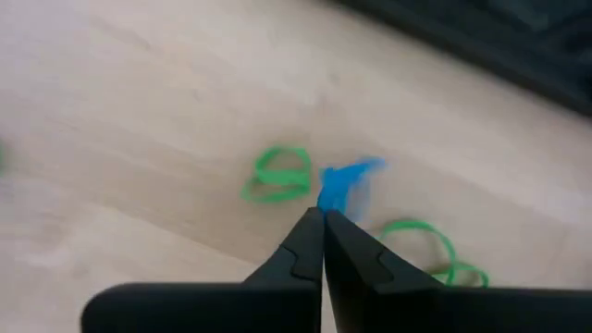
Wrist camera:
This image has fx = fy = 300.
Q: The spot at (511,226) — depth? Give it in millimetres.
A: approx. 182 millimetres
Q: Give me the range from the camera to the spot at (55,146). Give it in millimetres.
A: approx. 167 millimetres
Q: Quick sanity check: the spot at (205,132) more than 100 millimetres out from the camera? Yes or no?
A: yes
